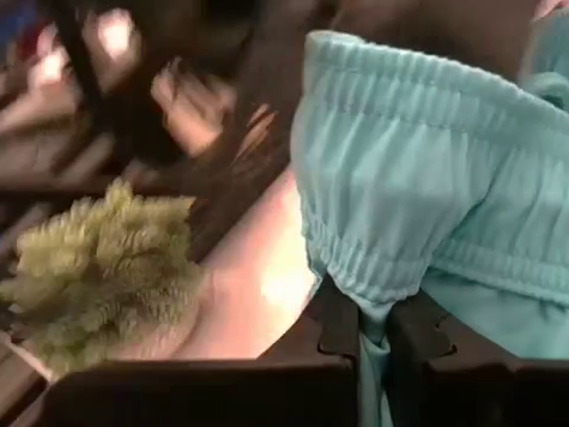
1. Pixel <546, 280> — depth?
10.7 centimeters.
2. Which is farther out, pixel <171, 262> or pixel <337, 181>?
Pixel <171, 262> is the more distant one.
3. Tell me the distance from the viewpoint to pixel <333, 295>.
The depth is 8.0 centimeters.
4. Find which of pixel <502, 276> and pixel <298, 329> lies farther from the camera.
I think pixel <502, 276>.
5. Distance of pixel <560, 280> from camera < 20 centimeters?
yep
